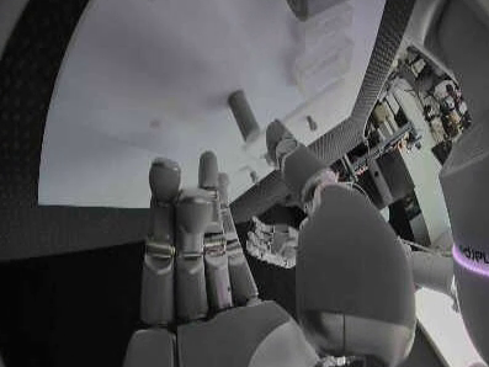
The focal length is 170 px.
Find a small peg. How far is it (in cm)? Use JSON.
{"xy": [244, 113], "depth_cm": 12.7}
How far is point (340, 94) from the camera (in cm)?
23.0
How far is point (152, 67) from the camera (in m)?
0.079
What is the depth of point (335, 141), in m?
0.457
